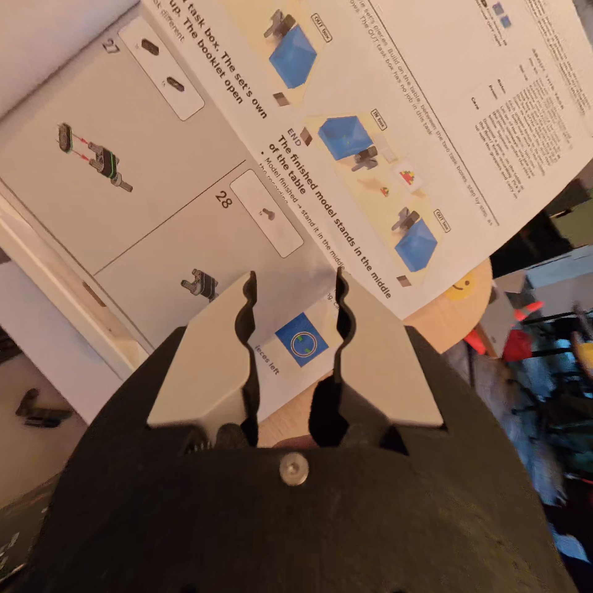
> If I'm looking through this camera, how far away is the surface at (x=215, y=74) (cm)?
14.0 centimetres
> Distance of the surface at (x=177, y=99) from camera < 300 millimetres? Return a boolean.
true
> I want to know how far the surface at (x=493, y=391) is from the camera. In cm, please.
272.7 centimetres
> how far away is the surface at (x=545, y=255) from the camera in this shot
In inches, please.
27.0 inches
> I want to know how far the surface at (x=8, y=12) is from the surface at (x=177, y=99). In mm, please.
76 millimetres
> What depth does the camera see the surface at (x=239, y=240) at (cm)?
15.1 centimetres
